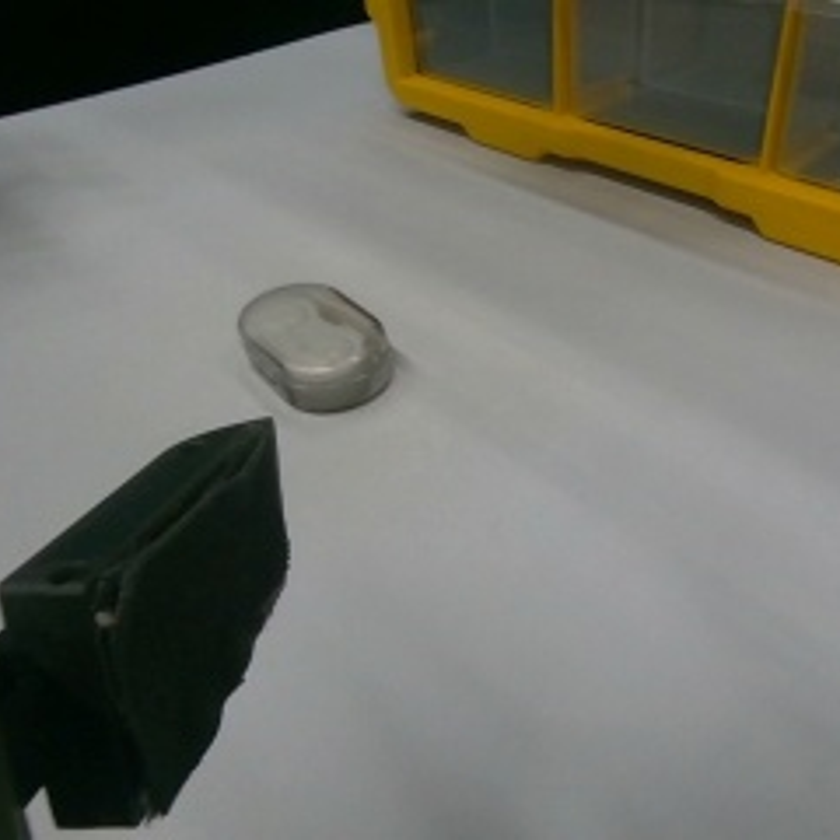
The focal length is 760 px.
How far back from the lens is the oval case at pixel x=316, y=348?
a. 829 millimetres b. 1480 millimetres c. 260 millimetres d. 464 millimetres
c. 260 millimetres

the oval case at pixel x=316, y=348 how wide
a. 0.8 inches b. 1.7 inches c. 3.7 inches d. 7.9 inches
b. 1.7 inches

